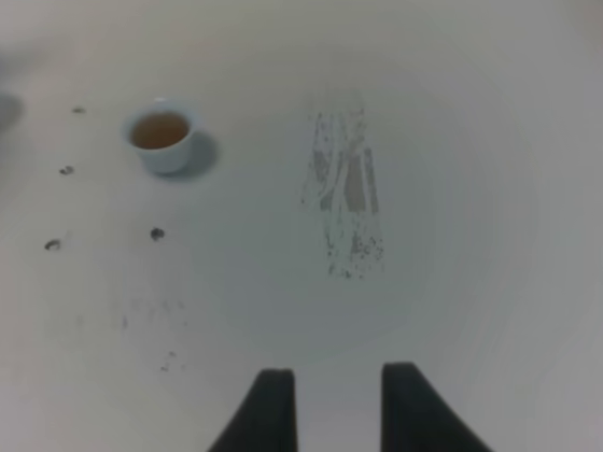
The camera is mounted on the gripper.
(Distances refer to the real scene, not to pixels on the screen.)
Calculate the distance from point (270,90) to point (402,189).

16.0cm

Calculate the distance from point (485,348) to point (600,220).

13.7cm

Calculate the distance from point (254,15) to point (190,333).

35.9cm

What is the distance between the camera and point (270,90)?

56.5cm

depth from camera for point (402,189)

48.1cm

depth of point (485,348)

39.4cm

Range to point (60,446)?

9.8cm

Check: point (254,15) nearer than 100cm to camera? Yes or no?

Yes

